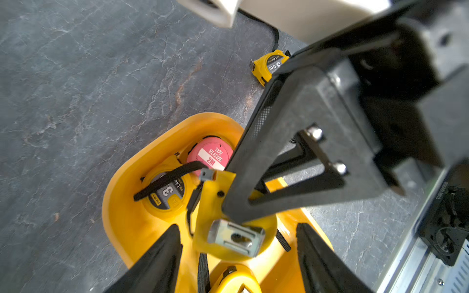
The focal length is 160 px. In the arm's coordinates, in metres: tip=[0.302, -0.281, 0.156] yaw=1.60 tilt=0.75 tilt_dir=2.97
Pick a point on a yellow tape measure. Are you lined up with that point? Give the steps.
Yellow tape measure: pixel (218, 203)
Where the gripper would land if it went straight down: (237, 234)
Offset right in the image: about -0.011 m
Offset up in the image: about 0.016 m
Image right, in the arm's axes = (cos(yaw), sin(yaw)) = (cos(1.60), sin(1.60)) = (-0.029, 1.000)
Image up, in the arm's axes = (-sin(yaw), cos(yaw)) = (-1.000, -0.029)
Move = offset right * image right + offset up * image up = -0.011 * (-0.029, 1.000) + 0.016 * (-1.000, -0.029) = (-0.016, -0.011) m
New position = tip + move = (0.302, -0.281) + (-0.016, -0.011) = (0.286, -0.292) m
Length of the move = sqrt((-0.016)^2 + (-0.011)^2) = 0.019 m
Lined up (within 0.02 m)? 0.019 < 0.02, so yes
